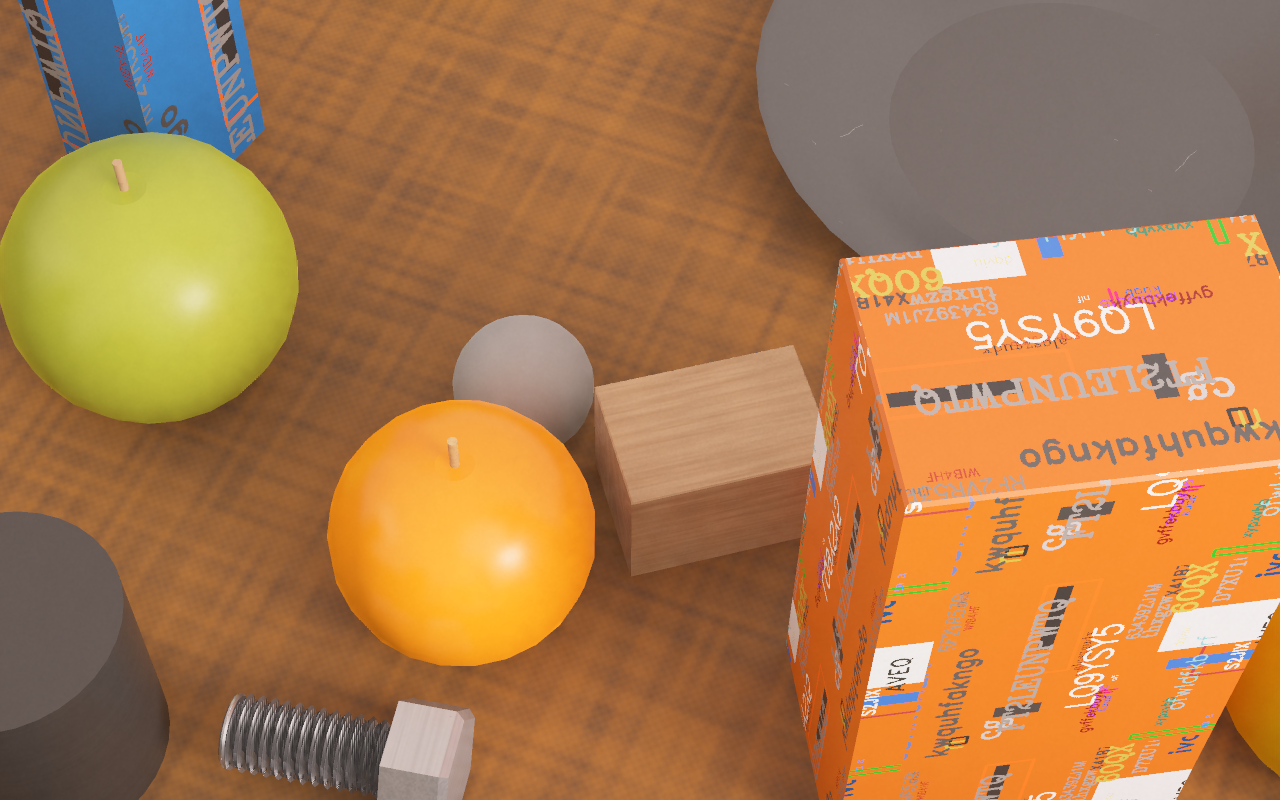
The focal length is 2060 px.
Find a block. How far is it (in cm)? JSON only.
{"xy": [706, 458], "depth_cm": 54.4}
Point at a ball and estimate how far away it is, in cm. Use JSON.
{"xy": [528, 372], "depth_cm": 55.9}
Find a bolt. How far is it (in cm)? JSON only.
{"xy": [353, 747], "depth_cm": 51.1}
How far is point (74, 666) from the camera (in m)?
0.478
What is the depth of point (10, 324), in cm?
55.9
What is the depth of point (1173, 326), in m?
0.411
